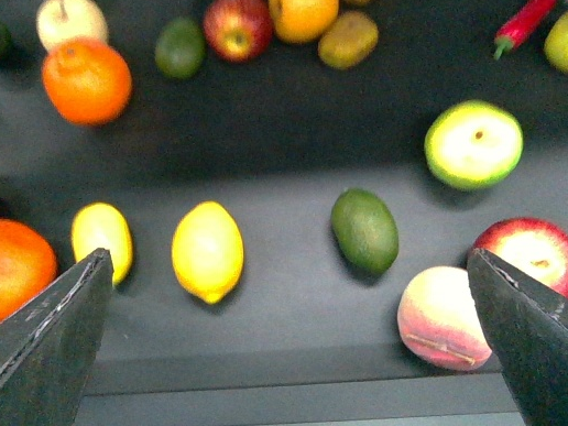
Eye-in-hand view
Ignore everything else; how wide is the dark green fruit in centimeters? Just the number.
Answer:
5.6
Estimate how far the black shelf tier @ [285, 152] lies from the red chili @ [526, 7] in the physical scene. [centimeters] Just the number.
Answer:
35.1
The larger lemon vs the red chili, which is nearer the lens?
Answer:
larger lemon
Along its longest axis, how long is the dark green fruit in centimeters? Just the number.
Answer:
8.4
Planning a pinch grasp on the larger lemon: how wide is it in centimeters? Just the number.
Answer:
7.5
